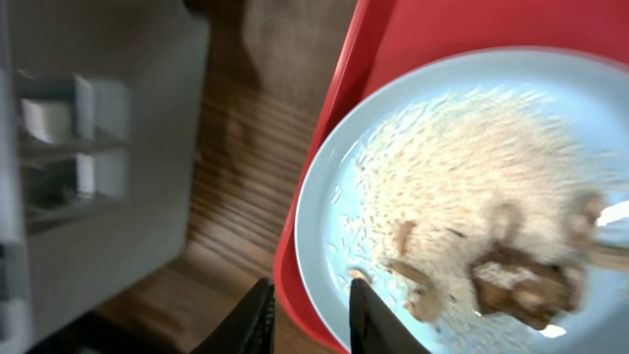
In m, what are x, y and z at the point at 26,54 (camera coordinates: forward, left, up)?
(0.106, 0.096, 0.041)

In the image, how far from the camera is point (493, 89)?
0.477 ft

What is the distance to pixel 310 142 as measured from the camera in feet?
0.582

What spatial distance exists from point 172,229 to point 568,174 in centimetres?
21.6

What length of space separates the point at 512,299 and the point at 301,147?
0.126m

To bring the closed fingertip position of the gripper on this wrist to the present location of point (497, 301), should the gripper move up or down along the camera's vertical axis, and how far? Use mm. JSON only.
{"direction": "down", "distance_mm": 23}

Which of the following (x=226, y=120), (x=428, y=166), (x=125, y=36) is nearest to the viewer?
(x=125, y=36)

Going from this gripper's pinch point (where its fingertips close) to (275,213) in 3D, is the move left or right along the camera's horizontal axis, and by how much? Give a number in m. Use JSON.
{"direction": "left", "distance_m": 0.022}

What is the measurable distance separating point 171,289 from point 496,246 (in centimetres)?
21.3

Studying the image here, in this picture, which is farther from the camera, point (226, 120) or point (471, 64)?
point (226, 120)

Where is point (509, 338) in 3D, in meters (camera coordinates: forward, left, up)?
(0.163, -0.102, -0.084)

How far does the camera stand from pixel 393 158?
0.165 meters

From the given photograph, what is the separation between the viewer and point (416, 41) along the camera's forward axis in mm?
153

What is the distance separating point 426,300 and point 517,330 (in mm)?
46

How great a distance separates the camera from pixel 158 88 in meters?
0.160

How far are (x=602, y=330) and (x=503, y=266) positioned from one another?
5.8 cm

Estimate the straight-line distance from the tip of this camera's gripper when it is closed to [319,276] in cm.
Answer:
8.5

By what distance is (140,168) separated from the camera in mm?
164

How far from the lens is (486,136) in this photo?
150 millimetres

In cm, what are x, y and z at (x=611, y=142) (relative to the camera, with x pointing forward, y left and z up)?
(13.5, -12.8, 1.4)

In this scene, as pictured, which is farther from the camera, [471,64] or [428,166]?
[428,166]

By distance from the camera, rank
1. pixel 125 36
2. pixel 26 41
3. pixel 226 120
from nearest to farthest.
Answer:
pixel 26 41, pixel 125 36, pixel 226 120

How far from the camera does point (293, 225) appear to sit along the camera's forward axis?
0.558ft

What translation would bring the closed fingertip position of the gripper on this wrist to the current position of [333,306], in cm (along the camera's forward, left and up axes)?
(8.2, -1.2, -3.8)

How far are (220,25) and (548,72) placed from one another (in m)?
0.163

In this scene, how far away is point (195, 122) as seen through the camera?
0.624 ft
